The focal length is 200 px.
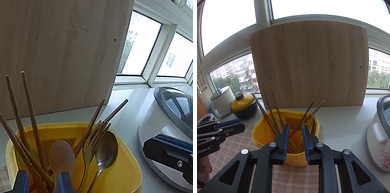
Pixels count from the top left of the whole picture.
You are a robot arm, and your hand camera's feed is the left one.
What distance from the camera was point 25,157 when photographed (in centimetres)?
18.7

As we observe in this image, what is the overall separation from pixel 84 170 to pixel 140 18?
712mm

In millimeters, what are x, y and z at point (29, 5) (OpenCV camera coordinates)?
(-115, -177, 340)

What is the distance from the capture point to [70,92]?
0.516 metres

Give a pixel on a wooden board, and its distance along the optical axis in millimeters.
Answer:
(9, 35), 338 millimeters

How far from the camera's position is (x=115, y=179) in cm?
24.2

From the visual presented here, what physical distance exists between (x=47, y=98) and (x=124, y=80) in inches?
18.73

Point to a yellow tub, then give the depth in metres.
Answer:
(119, 181), 0.234 metres

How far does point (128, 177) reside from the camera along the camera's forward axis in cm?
22.5

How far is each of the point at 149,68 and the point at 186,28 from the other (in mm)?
323

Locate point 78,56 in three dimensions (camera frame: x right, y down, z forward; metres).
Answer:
(-0.040, -0.098, 0.482)

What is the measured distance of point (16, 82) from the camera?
1.285ft

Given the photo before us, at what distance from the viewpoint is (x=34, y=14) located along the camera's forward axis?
35.6 cm

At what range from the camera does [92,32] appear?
0.478 m

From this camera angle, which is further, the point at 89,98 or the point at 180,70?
the point at 180,70

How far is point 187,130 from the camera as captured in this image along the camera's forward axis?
14.40 inches

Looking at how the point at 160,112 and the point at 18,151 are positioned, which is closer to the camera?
the point at 18,151

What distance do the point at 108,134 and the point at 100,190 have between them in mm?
81

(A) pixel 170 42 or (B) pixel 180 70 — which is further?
(B) pixel 180 70
